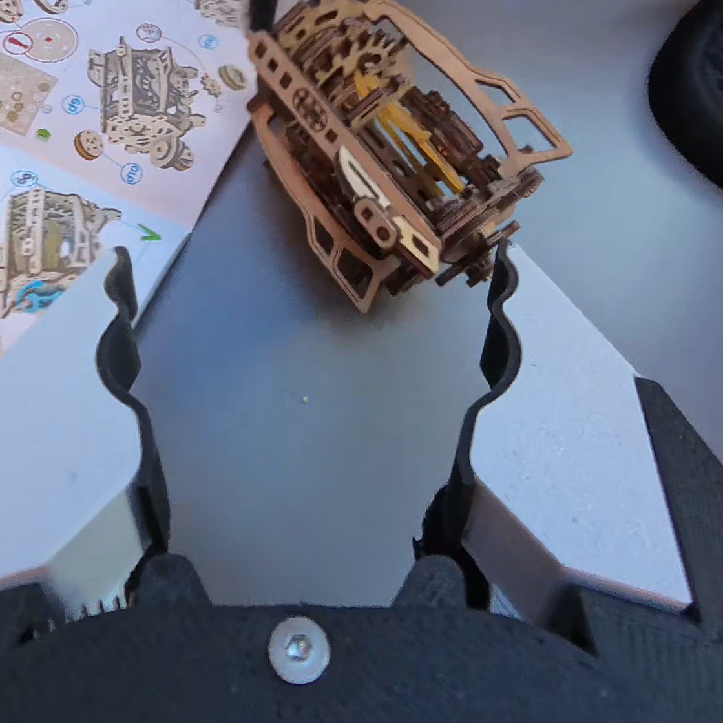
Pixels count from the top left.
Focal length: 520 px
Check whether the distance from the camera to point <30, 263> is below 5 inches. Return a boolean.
false
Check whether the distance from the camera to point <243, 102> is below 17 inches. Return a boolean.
true
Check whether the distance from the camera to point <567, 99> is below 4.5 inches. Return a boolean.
false
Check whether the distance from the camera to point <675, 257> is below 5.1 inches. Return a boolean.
false
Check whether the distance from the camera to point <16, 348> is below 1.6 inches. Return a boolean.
false
